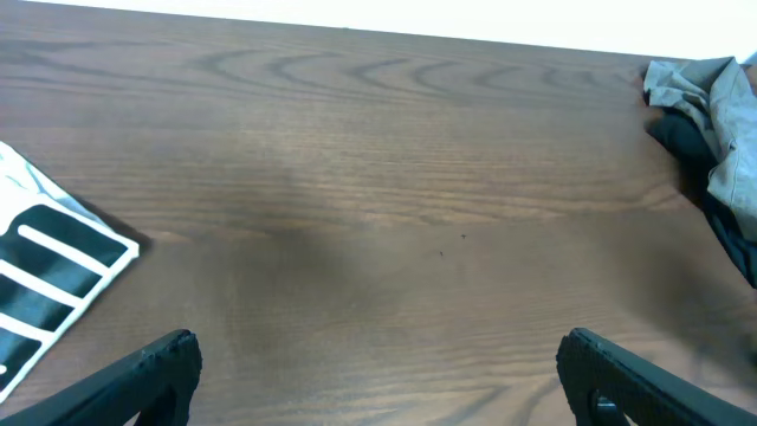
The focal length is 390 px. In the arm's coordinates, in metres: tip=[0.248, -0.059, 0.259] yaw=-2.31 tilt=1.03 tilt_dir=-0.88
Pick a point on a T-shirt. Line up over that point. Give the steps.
T-shirt: pixel (49, 266)
Where the gripper would land: (301, 419)
Gap right in the image ≈ -0.201 m
Gap up in the image ≈ 0.091 m
Image right, in the arm's axes = (cos(yaw), sin(yaw)) = (cos(-2.31), sin(-2.31)) = (-0.674, -0.739)
Image up, in the arm's axes = (-sin(yaw), cos(yaw)) = (0.739, -0.674)
Move = gap right × image right + gap up × image up = -0.201 × (-0.674, -0.739) + 0.091 × (0.739, -0.674) = (0.203, 0.087) m
Target = tip + move = (0.248, -0.059) + (0.203, 0.087) = (0.451, 0.028) m
Length of the move = √(0.203² + 0.087²) = 0.221 m
Lined up to begin with (within 0.02 m)? 0.221 ≥ 0.02, so no
